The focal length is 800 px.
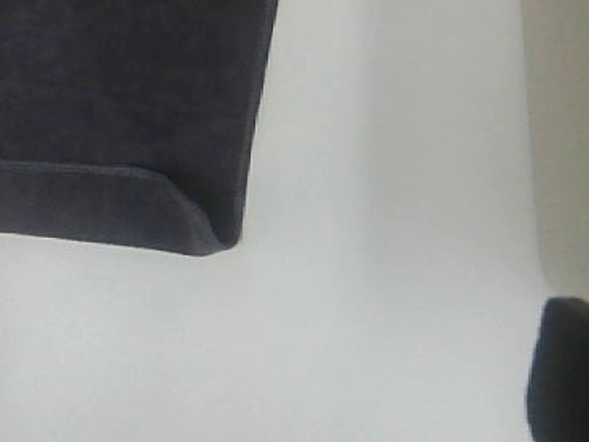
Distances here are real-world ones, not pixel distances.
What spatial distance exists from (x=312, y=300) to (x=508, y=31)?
17.8 cm

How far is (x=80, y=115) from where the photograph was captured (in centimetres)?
42.8

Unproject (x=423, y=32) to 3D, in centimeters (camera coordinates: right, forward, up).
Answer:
(7.0, 43.1, 10.2)

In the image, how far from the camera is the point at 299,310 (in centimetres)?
42.8

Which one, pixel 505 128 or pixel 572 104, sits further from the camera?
pixel 505 128

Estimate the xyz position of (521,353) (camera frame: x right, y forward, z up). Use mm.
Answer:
(115, 429, -66)

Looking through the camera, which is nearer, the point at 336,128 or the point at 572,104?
the point at 572,104

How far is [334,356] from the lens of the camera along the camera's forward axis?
428mm

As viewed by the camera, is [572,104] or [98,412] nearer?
[572,104]

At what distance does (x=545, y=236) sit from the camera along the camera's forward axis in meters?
0.41

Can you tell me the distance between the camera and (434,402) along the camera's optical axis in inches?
16.85

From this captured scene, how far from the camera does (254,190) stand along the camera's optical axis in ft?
1.41

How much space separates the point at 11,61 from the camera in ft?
1.41

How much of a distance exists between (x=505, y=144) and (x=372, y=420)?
6.27 inches

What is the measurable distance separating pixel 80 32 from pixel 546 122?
247 mm

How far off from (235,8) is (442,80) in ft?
0.39

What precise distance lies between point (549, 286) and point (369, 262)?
0.09 metres

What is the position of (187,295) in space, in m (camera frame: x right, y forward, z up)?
(-0.057, 0.428, -0.040)

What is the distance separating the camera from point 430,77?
1.413 ft

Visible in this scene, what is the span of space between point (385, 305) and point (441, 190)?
0.07 m

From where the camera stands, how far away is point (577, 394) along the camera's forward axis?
113 mm
